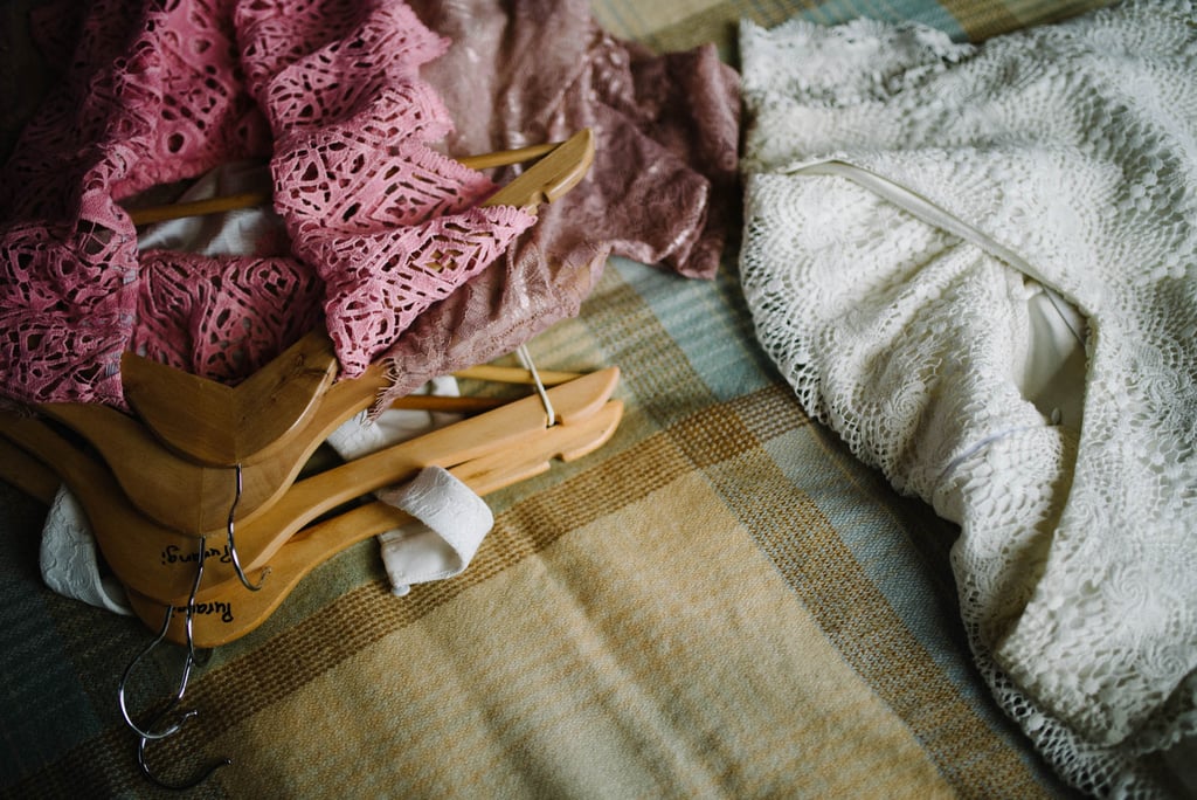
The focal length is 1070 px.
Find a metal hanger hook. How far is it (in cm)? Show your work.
Location: (234, 542)
Opposite edges: (237, 462), (247, 588)
Span in the image = √((247 - 237)² + (588 - 462)²) = 126 px
Real span ≈ 5.6 cm
Depth = focal length · real span / span in the image = 1070 · 5.6 / 126 = 47.6 cm
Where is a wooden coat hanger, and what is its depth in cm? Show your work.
Location: (361, 526)
Opposite edges: (153, 627), (620, 411)
Span in the image = √((620 - 153)² + (627 - 411)²) = 515 px
Real span ≈ 24.7 cm
Depth = focal length · real span / span in the image = 1070 · 24.7 / 515 = 51.3 cm
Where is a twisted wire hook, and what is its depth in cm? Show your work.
Location: (186, 662)
Opposite edges: (143, 737), (205, 538)
Span in the image = √((205 - 143)² + (737 - 538)²) = 208 px
Real span ≈ 9.4 cm
Depth = focal length · real span / span in the image = 1070 · 9.4 / 208 = 48.4 cm
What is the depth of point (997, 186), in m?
0.565
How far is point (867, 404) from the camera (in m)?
0.546
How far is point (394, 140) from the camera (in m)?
0.525
